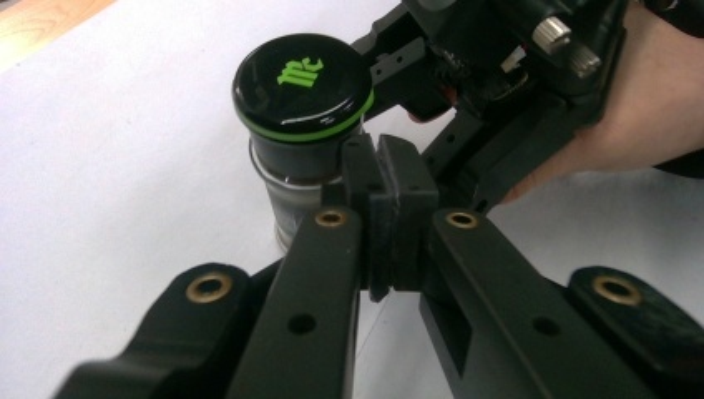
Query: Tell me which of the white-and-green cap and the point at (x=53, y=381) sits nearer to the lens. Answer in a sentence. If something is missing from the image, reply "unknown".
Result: unknown
Query: How far is the point at (x=610, y=160) from where the picture was taken? Answer in a sentence.
Result: The camera is 13.7 centimetres from the point at (x=610, y=160).
Query: Give a pixel on the black green-ringed cap, and its distance along the optical axis in cm. If something is missing from the image, reply "unknown".
Result: (x=303, y=82), 10.5 centimetres
